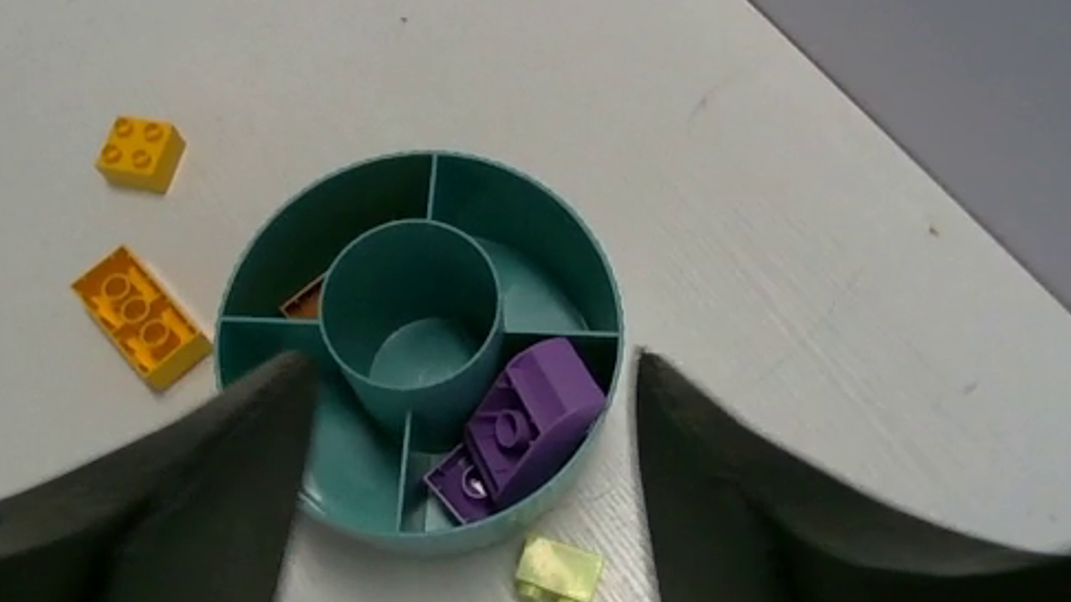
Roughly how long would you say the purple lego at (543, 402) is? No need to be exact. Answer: 2 in
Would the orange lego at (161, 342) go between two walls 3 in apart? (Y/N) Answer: Y
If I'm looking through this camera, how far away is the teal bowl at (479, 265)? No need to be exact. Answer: 12 in
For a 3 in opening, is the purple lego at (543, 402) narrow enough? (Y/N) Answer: Y
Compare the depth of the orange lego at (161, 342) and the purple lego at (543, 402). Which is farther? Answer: the orange lego
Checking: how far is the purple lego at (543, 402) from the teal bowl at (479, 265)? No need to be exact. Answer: 2 in
